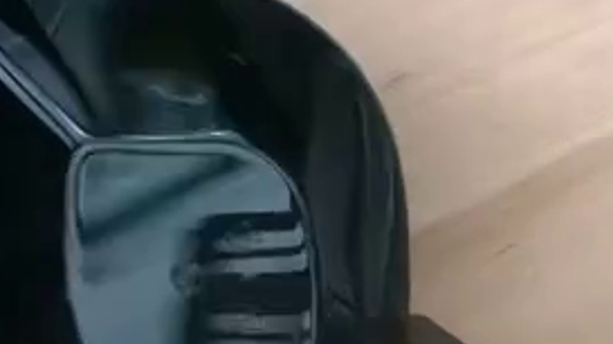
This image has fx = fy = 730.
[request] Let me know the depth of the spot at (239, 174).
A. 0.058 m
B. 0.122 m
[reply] B
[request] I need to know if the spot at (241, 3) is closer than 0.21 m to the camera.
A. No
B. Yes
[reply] B
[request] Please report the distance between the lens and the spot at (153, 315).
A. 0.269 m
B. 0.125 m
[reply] B
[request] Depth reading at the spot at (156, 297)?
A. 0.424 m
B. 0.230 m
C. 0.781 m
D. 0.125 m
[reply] D
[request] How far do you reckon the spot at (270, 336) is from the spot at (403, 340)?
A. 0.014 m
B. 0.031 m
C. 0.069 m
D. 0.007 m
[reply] B
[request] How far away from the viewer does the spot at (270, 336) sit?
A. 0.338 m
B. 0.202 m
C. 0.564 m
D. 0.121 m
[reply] D
